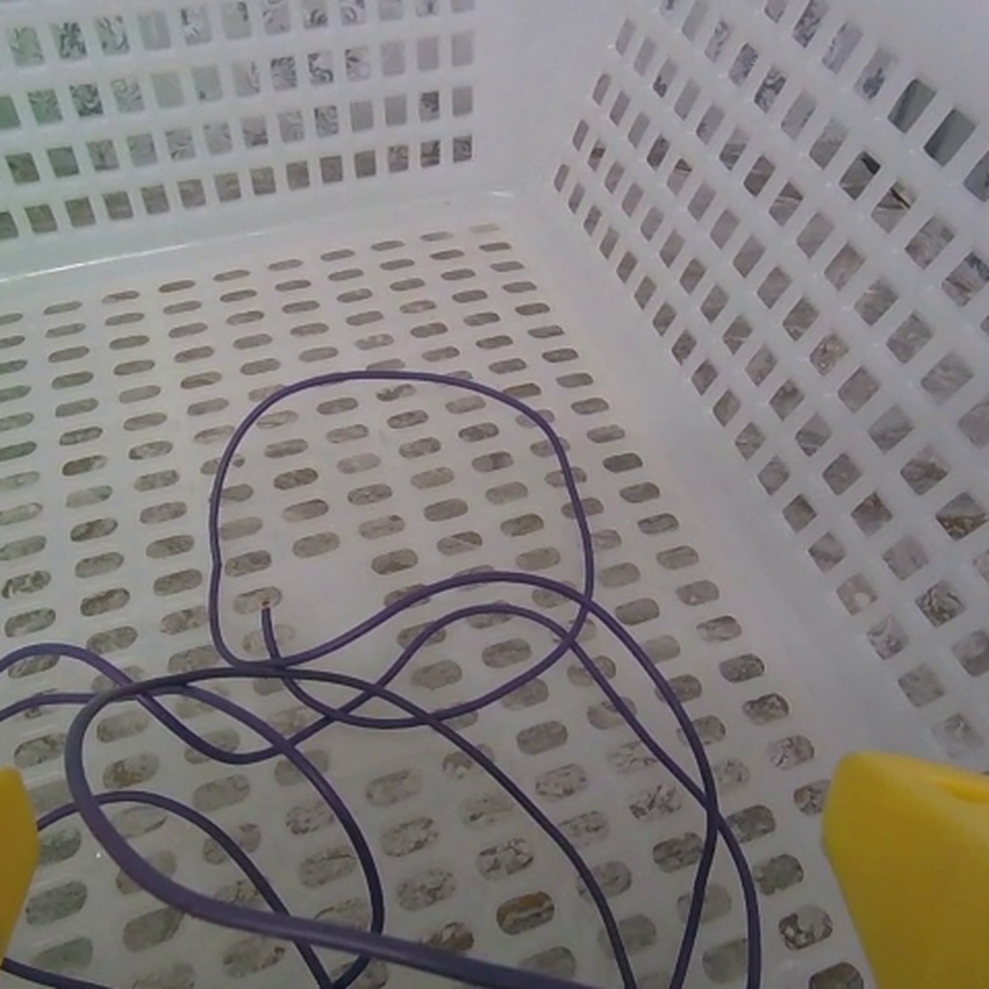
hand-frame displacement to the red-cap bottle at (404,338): Not in frame
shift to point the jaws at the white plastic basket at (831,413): Right by 9 cm / up by 2 cm
